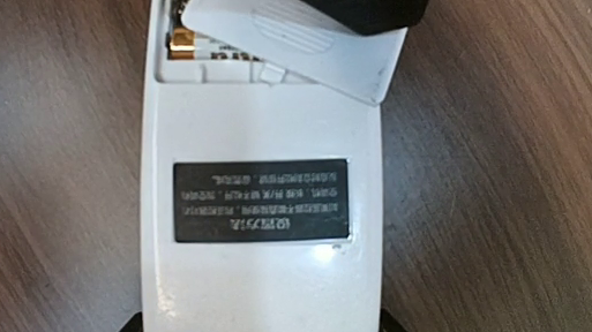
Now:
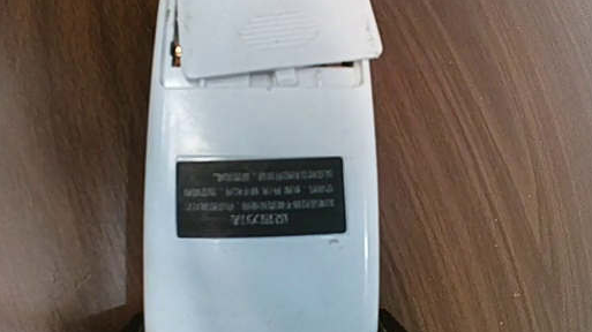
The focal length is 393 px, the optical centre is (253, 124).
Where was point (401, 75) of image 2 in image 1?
[489, 7]
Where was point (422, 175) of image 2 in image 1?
[532, 126]
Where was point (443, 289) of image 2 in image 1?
[565, 254]
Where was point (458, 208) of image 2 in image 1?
[577, 155]
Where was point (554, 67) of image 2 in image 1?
out of view
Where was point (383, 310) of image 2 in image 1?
on the gripper
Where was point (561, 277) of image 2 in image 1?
out of view
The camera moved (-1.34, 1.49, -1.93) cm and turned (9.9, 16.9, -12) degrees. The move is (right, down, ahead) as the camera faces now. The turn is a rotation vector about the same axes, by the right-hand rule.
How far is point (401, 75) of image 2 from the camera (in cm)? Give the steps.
Match in image 1: (489, 7)
Lens distortion: too large to triangulate
Depth by eye ≈ 14.6 cm
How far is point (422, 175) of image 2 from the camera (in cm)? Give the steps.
Match in image 1: (532, 126)
Lens distortion: too large to triangulate
Depth by eye ≈ 13.7 cm
